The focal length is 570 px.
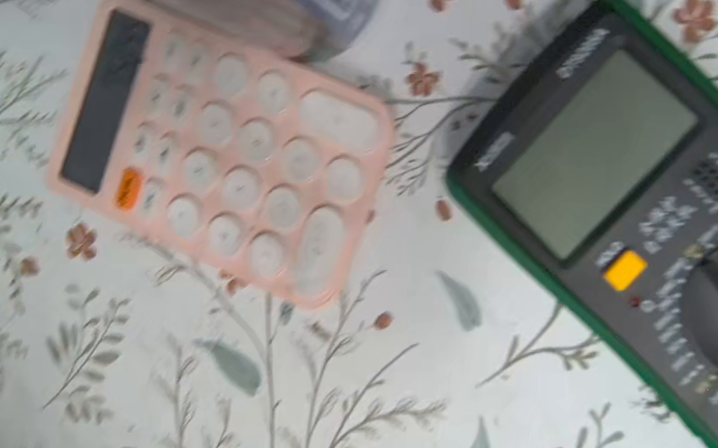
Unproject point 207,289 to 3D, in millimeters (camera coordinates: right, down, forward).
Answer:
(-68, 26, 271)

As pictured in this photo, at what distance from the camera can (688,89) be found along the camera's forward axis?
0.601 ft

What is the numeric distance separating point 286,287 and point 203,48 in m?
0.10

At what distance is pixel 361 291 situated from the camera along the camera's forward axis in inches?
9.87

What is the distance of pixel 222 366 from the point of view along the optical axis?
270 millimetres

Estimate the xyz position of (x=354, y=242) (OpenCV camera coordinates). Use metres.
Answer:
(-0.001, 0.006, 0.244)

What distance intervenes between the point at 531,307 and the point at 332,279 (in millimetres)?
83

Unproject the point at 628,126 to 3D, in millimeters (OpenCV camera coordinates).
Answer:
(95, -32, 190)

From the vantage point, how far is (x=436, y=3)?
23.5 centimetres

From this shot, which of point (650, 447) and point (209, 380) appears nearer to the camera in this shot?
point (650, 447)

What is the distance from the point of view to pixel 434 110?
0.24m

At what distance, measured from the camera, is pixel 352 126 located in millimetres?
237

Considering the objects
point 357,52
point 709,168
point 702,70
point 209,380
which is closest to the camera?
point 709,168

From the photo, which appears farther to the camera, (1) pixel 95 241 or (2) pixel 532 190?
(1) pixel 95 241

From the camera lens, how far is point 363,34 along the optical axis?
9.65 inches

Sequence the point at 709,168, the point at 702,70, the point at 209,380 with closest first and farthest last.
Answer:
1. the point at 709,168
2. the point at 702,70
3. the point at 209,380

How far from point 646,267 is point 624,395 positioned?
57mm

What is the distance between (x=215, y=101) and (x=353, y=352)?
11.8 centimetres

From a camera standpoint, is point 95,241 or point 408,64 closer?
point 408,64

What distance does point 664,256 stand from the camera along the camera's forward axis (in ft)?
0.62

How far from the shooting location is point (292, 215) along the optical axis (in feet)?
0.81

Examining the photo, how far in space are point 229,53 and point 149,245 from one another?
9.3cm

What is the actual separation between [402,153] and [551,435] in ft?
0.40
